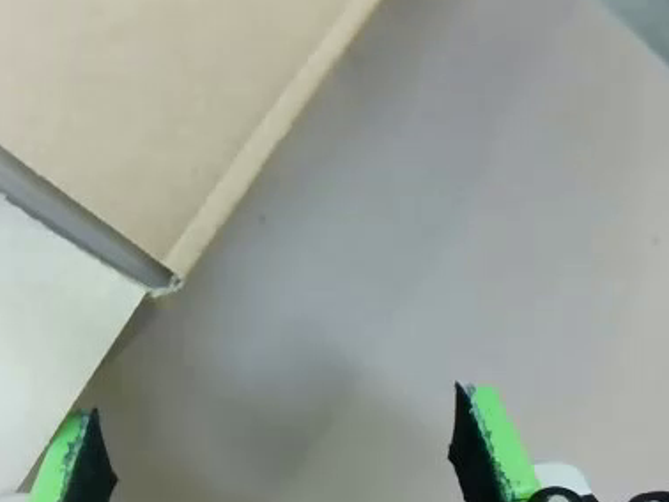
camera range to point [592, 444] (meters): 0.284
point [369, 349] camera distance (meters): 0.261
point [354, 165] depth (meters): 0.269
